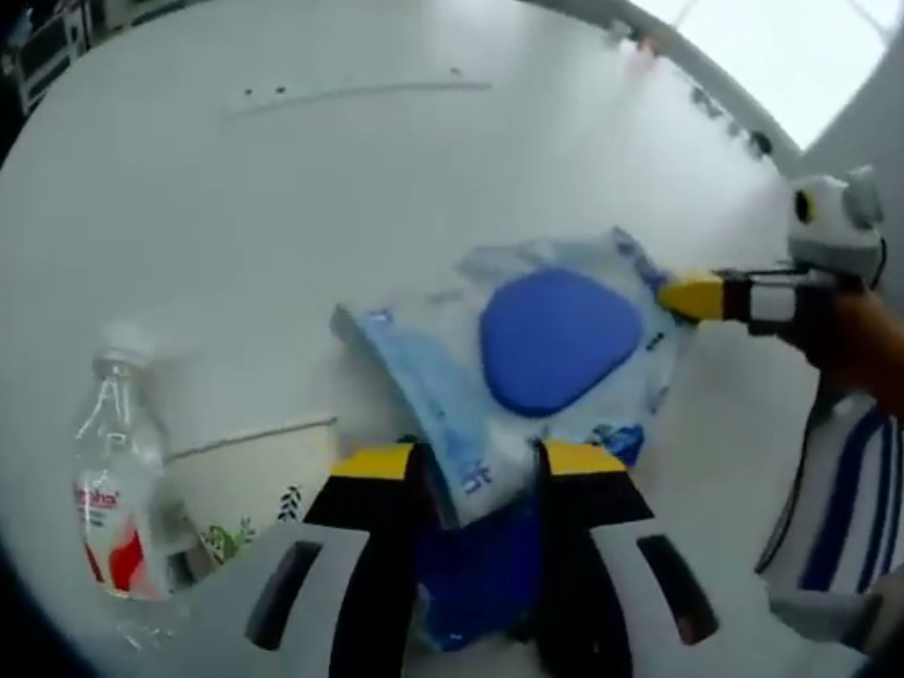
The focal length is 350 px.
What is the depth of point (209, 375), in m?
0.14
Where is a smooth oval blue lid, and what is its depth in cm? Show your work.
Location: (556, 331)
Endpoints: (509, 282), (592, 387)
Apparent span = √((592 - 509)² + (387 - 282)²) = 134 px
Physical span ≈ 7.0 cm
Distance from the camera = focal length × physical span / apparent span = 350 × 7.0 / 134 = 18.3 cm
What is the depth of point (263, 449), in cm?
8.3
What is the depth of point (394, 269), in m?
0.20
